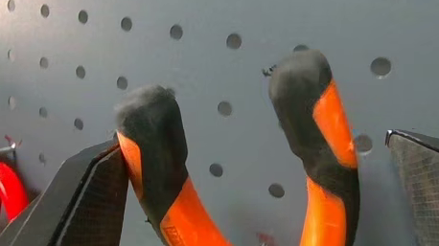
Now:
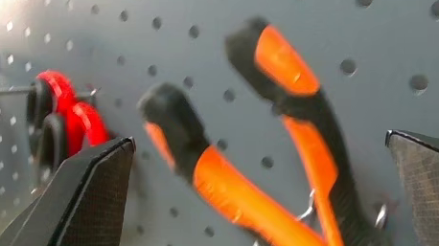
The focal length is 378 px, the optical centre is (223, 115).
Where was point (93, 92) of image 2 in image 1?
[13, 146]
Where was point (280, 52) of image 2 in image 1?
moved
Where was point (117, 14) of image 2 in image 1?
[35, 61]
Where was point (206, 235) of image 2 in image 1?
out of view
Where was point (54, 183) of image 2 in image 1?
on the gripper
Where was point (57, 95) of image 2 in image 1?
out of view
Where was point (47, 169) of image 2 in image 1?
out of view
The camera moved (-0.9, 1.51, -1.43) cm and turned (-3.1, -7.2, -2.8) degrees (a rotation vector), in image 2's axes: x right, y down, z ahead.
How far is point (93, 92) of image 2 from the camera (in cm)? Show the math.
Match in image 1: (13, 146)
Lens distortion: small
Corrected for the turn = (13, 146) rotated by (3.1, 7.2, 2.8) degrees = (71, 116)
Disparity in y = 116 − 92 = 24 px
Pixels from centre = 116 − 115 = 1 px
Depth = (focal length × move down − pixels from centre × move ahead) ÷ disparity = (378 × 1.51 − 1 × (-1.43)) ÷ 24 = (570.78 − (-1.43)) ÷ 24 = 572.21 ÷ 24 = 23.8 cm
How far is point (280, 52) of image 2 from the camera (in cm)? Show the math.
Match in image 1: it moved, so can't triangulate
Depth by eye ≈ 10.2 cm
